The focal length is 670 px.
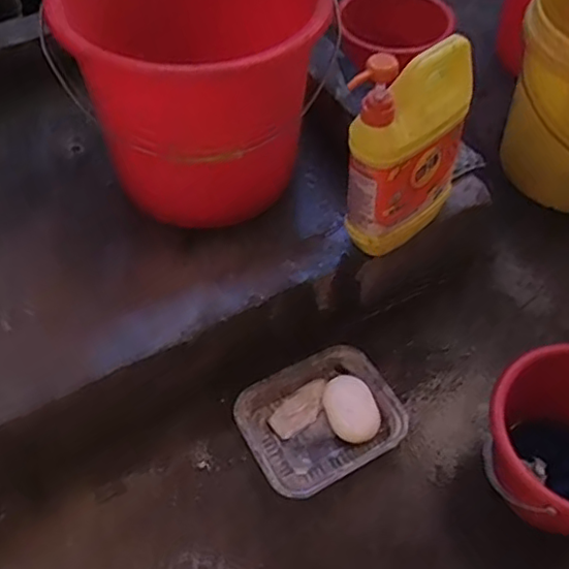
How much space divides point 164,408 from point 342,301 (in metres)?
0.262

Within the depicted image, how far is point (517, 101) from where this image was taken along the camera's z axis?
3.469 ft

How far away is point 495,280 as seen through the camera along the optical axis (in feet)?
3.104

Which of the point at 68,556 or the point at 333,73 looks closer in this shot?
the point at 68,556

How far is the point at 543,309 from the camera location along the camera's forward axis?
0.909 meters

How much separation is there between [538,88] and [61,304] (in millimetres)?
722

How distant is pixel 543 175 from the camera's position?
108.1cm

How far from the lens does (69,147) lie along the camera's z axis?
1.090 meters

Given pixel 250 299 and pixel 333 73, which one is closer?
pixel 250 299

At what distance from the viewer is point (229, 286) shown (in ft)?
2.585

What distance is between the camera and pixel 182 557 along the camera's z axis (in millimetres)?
713

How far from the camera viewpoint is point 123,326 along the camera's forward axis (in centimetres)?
73.4

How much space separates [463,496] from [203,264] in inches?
17.82

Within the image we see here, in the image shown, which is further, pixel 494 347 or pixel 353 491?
pixel 494 347

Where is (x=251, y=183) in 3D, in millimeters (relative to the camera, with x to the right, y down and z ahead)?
(-44, -136, 903)

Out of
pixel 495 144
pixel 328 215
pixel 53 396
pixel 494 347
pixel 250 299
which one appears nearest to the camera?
pixel 53 396

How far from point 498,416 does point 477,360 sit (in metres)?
0.215

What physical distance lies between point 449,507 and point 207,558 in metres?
0.275

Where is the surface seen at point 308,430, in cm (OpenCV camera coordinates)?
(2.9, 17.6, 79.8)

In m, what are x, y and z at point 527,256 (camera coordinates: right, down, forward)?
(0.357, -0.041, 0.976)

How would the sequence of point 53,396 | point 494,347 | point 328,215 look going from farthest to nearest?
point 328,215, point 494,347, point 53,396

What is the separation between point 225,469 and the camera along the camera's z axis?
75.8 cm

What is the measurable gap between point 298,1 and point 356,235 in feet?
0.979
